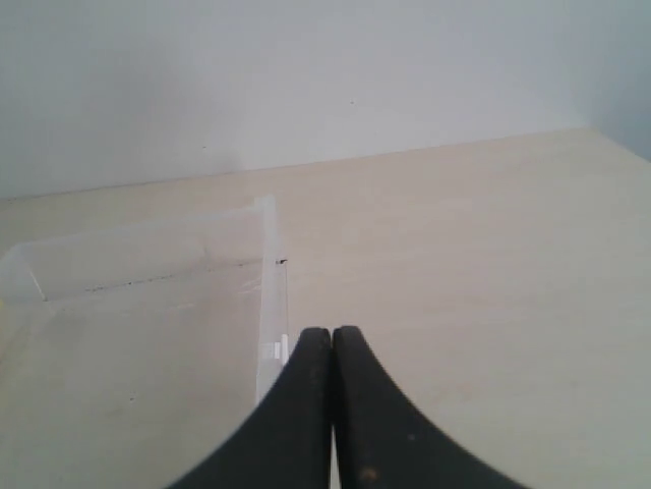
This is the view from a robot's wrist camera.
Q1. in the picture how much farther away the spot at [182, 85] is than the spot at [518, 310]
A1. 22.0 centimetres

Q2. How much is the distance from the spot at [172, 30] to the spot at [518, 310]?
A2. 48.2 centimetres

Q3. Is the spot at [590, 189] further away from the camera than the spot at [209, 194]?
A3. no

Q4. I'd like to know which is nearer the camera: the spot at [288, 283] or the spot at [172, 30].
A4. the spot at [288, 283]

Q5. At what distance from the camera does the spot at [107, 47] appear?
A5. 59.2 centimetres

